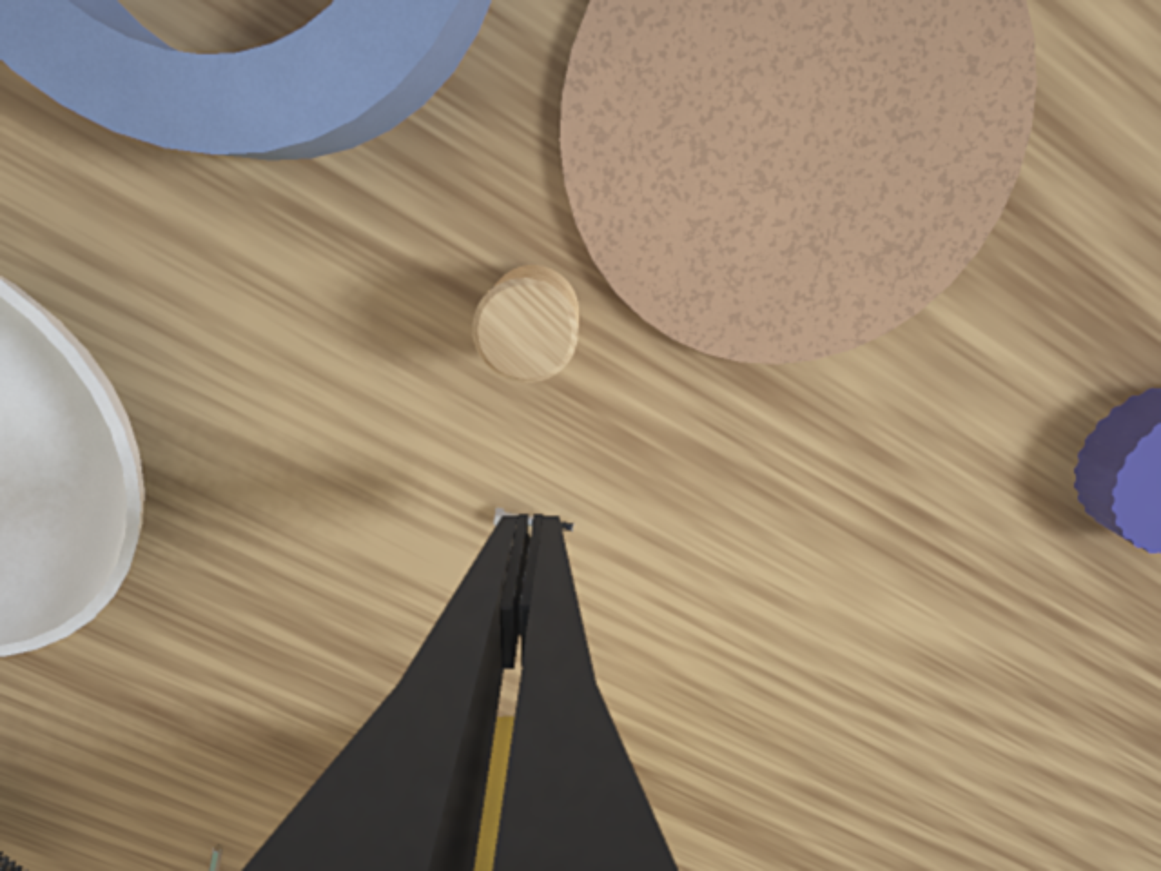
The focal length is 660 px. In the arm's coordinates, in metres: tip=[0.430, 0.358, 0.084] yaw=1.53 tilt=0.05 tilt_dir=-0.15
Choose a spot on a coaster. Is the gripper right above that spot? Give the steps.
Coaster: pixel (791, 160)
Going straight down, the gripper lands at: (540, 477)
Offset right in the image ≈ 0.057 m
Offset up in the image ≈ 0.078 m
Image right, in the arm's axes = (cos(yaw), sin(yaw)) = (cos(1.53), sin(1.53)) = (0.041, 0.999)
Image up, in the arm's axes = (-sin(yaw), cos(yaw)) = (-0.999, 0.041)
Move = offset right × image right + offset up × image up = 0.057 × (0.041, 0.999) + 0.078 × (-0.999, 0.041) = (-0.076, 0.060) m
New position = tip + move = (0.430, 0.358) + (-0.076, 0.060) = (0.354, 0.418) m
Distance to move = √((-0.076)² + 0.060²) = 0.097 m
Lined up (within 0.02 m)? 0.097 ≥ 0.02, so no
